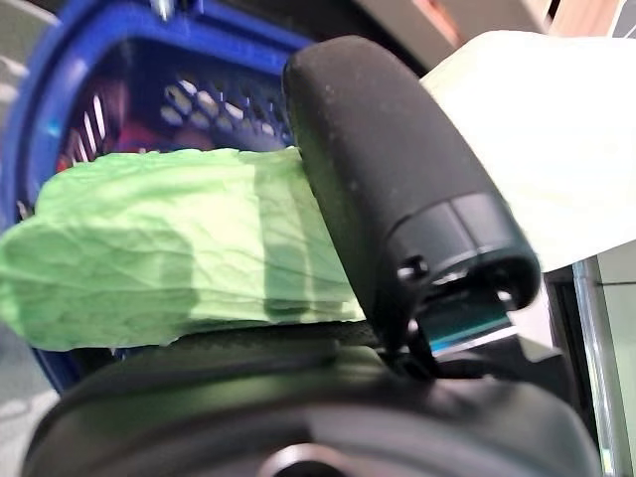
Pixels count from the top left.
pixel of the leaves ... <179, 247>
